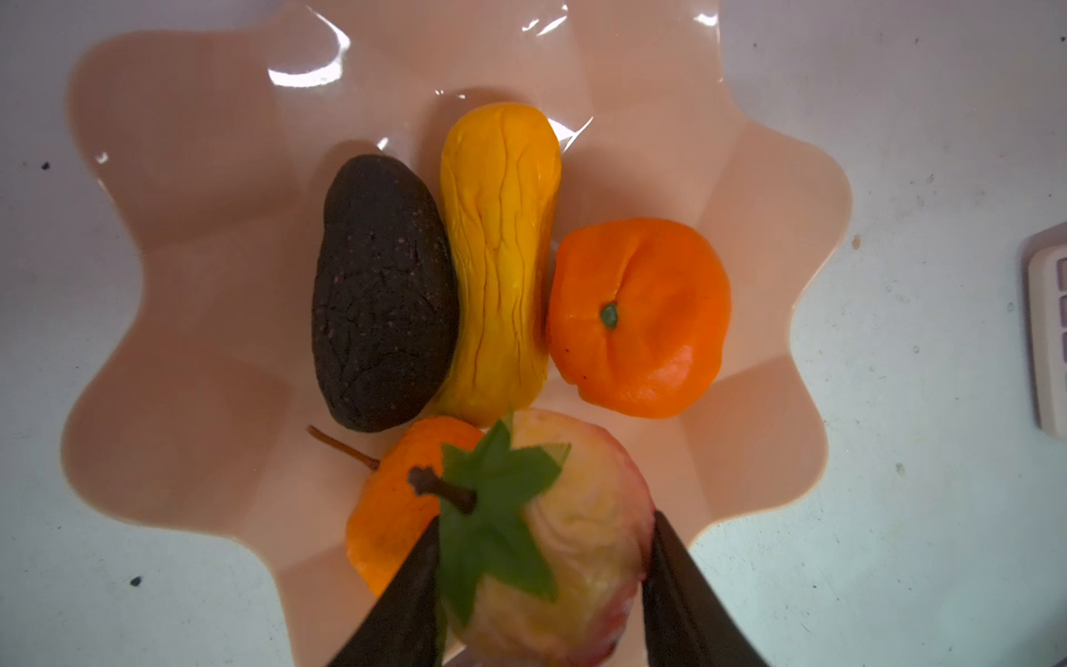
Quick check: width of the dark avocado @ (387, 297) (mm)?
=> Roughly 48 mm.
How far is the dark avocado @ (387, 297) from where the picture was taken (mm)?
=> Roughly 125 mm.
